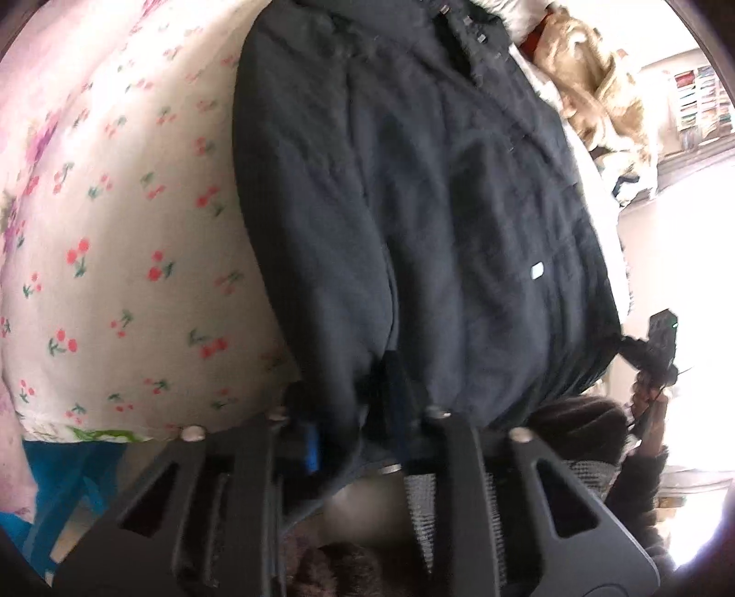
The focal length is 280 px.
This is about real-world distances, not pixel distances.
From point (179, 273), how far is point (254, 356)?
0.049 m

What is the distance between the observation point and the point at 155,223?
0.328 ft

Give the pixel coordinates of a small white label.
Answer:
(536, 270)

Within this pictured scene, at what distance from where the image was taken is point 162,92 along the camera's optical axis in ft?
0.333

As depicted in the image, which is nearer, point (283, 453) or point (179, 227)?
point (283, 453)

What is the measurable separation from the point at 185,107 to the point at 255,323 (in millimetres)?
127

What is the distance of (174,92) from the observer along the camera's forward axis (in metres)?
0.105

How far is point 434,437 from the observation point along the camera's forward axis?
0.072 metres

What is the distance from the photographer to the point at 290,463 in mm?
67

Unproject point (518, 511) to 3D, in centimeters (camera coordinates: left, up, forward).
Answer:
(-3.8, -5.2, 4.3)

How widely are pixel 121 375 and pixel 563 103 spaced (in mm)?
960

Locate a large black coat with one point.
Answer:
(449, 221)

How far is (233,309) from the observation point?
113mm

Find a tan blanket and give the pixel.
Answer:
[592,91]

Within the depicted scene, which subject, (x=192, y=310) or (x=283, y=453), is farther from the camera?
(x=192, y=310)

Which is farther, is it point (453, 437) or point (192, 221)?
point (192, 221)

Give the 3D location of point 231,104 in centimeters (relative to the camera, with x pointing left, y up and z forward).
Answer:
(7.2, 10.7, 12.2)

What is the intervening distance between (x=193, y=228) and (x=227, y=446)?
3.63 inches

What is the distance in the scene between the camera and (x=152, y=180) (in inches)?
3.92

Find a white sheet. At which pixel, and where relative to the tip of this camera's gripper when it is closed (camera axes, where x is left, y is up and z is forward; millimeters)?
[128, 239], offset (102, 59, -37)

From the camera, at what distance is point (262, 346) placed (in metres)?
0.118
